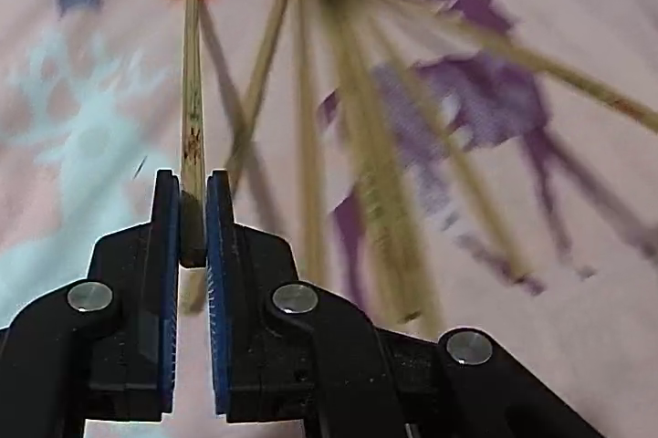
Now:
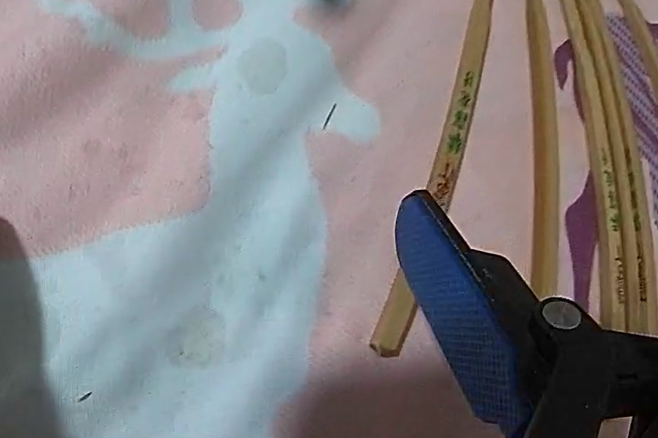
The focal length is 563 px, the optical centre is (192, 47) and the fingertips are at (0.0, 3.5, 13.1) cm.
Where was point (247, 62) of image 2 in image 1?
[84, 139]
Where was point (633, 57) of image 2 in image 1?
[402, 93]
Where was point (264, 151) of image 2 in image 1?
[96, 192]
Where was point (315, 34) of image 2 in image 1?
[129, 115]
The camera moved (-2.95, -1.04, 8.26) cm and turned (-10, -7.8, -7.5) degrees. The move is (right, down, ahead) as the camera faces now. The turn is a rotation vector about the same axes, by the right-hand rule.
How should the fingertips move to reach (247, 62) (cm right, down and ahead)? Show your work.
Same point in image 1: (84, 139)
Lens distortion: small
With the camera's turn undone = (84, 139) rotated by (10, 7.8, 7.5) degrees = (158, 30)
Parallax in x = 158 - 247 = -89 px
Pixels from centre = 158 - 192 = -34 px
Depth = (focal length * move right - pixels from centre * move ahead) / parallax = (563 * (-2.95) - (-34) * 8.26) / (-89) = (-1660.85 - (-280.84)) / (-89) = -1380.01 / (-89) = 15.5 cm
Right of the camera = (x - centre x) * depth / focal length = (247 - 192) * 15.5 / 563 = 1.5 cm
Down from the camera = (y - centre y) * depth / focal length = (62 - 47) * 15.5 / 563 = 0.4 cm
Offset = (right, down, depth) - fingertips = (1.5, 0.4, 15.5) - (0.0, 3.5, 13.1) = (1.5, -3.1, 2.4) cm
Between the fingers? no
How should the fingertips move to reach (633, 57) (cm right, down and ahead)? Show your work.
Same point in image 1: (402, 93)
Lens distortion: too large to triangulate
Estimated depth ~ 16.4 cm
Right of the camera ~ 16.6 cm
Down from the camera ~ 0.4 cm
Offset = (right, down, depth) - fingertips = (16.6, 0.4, 16.4) - (0.0, 3.5, 13.1) = (16.6, -3.1, 3.3) cm
Between the fingers? no
